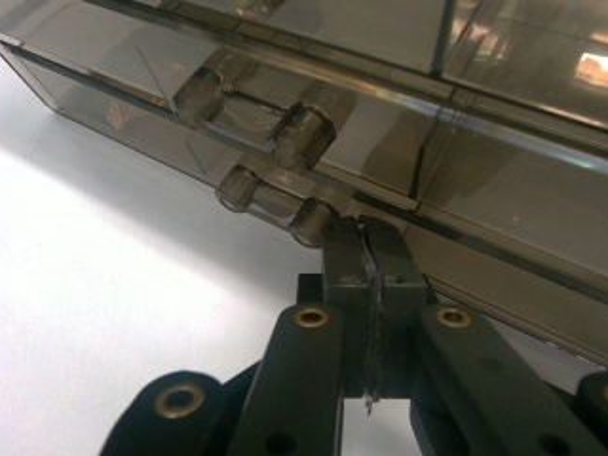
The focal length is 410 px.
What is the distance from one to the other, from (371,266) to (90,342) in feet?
0.309

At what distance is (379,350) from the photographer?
0.247 feet

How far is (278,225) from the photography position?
13.1 cm

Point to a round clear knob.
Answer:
(312, 221)

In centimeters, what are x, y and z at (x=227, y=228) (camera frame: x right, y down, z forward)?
(-2.5, 0.0, 13.7)

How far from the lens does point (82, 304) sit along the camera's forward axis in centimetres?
13.3

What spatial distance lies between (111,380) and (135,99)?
0.082 metres

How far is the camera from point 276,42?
73mm

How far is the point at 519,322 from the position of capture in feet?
0.351

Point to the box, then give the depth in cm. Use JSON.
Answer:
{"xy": [527, 190], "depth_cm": 7.0}

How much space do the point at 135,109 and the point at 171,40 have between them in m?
0.045

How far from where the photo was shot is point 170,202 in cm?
14.6

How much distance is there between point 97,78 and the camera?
4.96 inches

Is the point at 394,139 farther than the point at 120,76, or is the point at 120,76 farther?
the point at 120,76

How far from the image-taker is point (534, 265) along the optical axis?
0.085 m

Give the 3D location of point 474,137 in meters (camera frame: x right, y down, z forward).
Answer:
(0.028, -0.015, 0.067)

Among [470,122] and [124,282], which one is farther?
[124,282]

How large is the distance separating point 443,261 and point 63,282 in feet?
0.389

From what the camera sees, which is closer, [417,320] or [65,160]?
[417,320]
